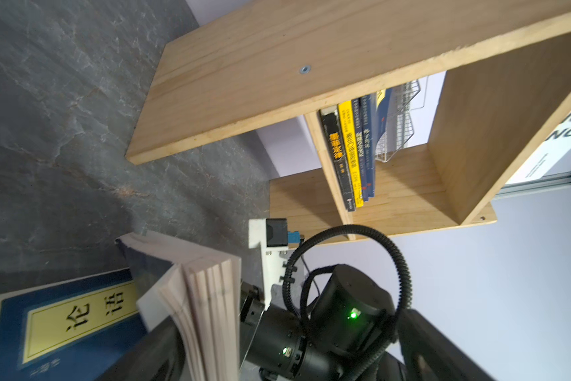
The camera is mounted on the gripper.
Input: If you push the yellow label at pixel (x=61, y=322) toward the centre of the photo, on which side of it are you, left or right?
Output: Left.
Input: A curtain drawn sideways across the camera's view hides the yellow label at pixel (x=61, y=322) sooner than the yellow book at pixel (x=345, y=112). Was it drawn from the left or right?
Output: Left.
